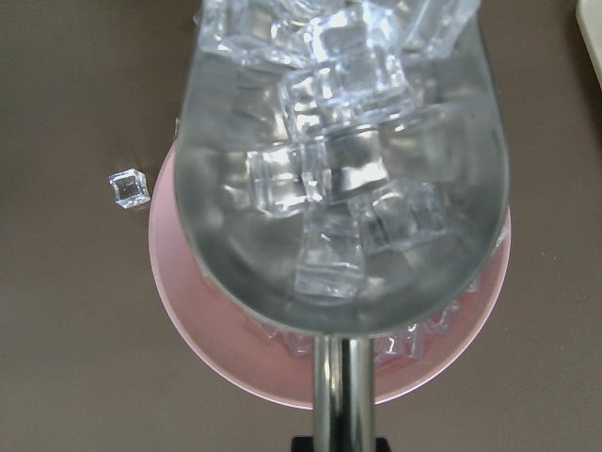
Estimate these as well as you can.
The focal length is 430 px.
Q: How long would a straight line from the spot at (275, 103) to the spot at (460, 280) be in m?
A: 0.081
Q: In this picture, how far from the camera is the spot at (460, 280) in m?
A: 0.128
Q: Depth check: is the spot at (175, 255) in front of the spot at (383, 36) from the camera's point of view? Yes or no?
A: No
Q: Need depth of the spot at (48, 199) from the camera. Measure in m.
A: 0.357
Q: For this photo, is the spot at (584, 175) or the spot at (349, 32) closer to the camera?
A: spot at (349, 32)
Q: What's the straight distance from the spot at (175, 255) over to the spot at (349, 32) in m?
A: 0.169
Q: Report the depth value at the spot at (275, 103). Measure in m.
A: 0.144
